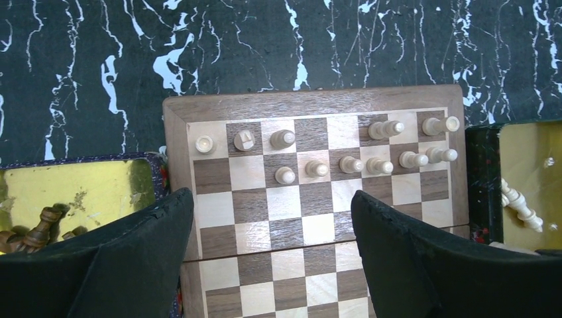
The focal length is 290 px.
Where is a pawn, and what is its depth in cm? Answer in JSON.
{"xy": [412, 159], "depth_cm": 26.7}
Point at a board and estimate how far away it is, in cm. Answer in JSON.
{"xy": [262, 218], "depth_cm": 25.9}
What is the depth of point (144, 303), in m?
0.094
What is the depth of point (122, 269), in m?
0.080
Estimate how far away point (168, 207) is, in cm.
11.5
